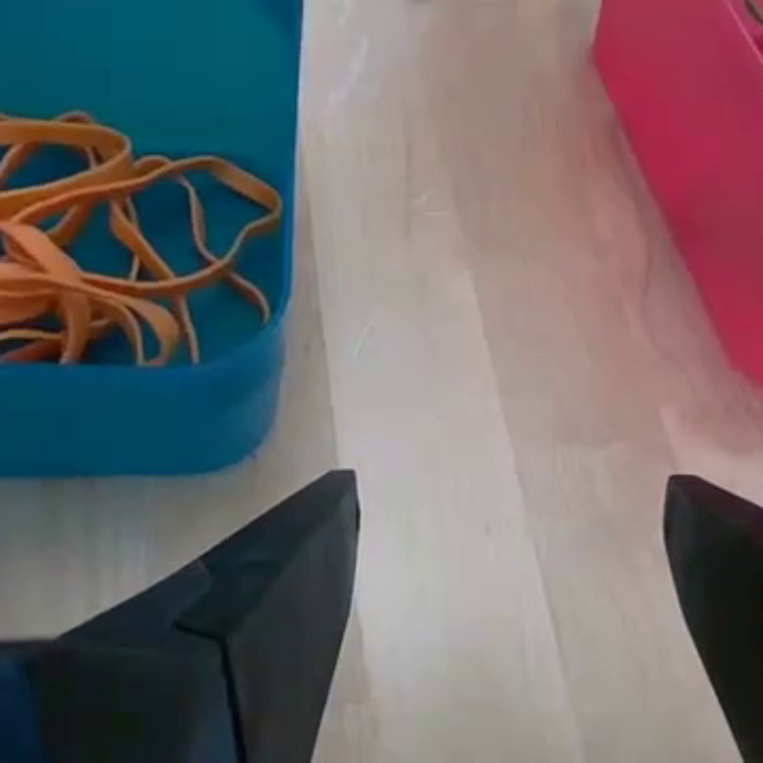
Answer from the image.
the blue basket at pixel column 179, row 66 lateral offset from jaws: left by 0.088 metres
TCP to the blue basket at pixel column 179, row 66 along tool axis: 0.116 metres
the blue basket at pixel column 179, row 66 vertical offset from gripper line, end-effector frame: up by 0.072 metres
